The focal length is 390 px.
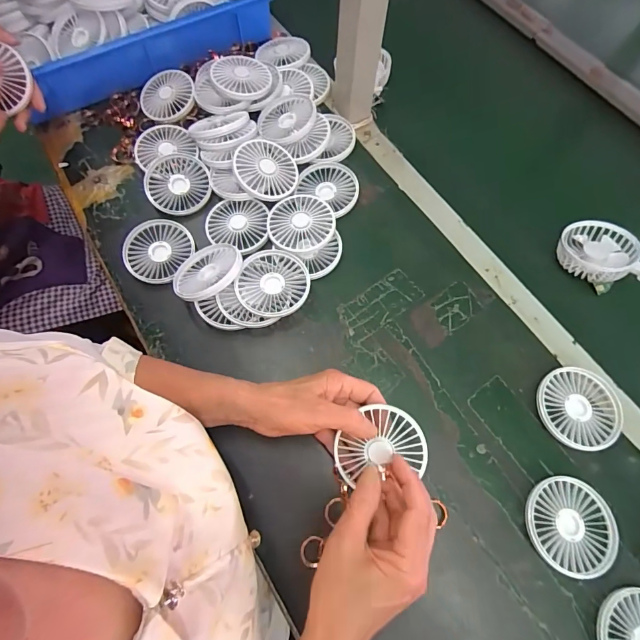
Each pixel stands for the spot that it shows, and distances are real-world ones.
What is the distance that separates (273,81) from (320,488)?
1.837 ft

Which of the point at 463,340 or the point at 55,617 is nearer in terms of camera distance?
the point at 55,617

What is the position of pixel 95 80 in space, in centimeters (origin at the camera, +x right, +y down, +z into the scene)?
(-34.5, -36.9, 60.6)

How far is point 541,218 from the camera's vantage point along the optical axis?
72.9cm

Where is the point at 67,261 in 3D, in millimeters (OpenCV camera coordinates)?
(-432, -99, 673)

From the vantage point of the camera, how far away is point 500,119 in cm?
66.3

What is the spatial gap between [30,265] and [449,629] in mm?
756

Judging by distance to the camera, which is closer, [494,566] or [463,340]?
[494,566]

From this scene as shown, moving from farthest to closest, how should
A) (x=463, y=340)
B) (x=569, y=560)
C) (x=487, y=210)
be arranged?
1. (x=487, y=210)
2. (x=463, y=340)
3. (x=569, y=560)

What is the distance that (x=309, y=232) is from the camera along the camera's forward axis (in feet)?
1.650

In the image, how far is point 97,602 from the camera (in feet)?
0.656

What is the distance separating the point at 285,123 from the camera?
0.562 meters

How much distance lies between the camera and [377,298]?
0.494 meters

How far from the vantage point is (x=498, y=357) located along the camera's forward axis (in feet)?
1.522

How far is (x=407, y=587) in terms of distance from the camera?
276 millimetres

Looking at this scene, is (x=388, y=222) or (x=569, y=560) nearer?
(x=569, y=560)

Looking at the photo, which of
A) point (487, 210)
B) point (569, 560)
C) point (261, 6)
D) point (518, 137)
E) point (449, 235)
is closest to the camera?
point (569, 560)

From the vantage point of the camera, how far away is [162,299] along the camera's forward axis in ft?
1.648

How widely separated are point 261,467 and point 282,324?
168 millimetres

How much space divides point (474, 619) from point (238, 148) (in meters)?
0.589

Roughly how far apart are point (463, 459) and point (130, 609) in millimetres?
337

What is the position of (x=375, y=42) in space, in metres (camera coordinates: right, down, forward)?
(0.071, -0.355, 0.505)

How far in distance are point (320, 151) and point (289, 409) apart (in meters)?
0.374
